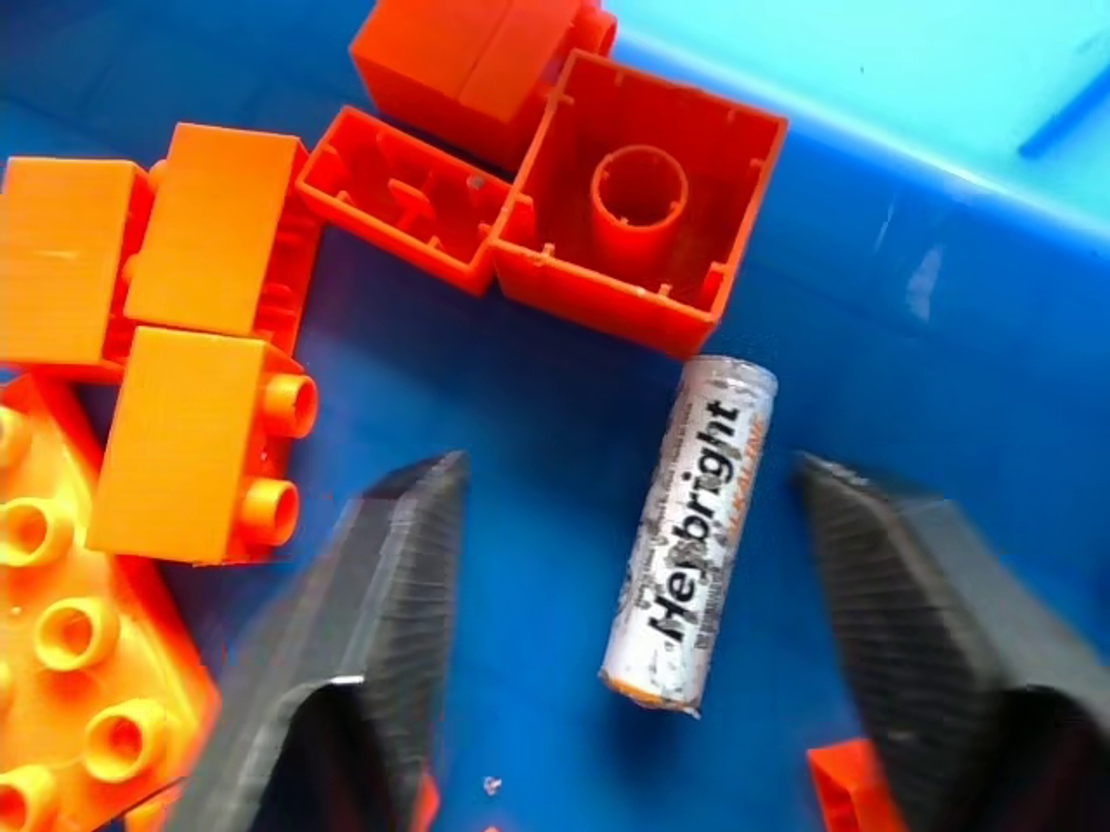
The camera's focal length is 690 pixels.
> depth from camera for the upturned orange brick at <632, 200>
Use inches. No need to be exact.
Around 4 inches.
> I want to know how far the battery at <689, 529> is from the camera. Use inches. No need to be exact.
4 inches or so.
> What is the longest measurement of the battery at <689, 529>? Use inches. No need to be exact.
Around 2 inches long.
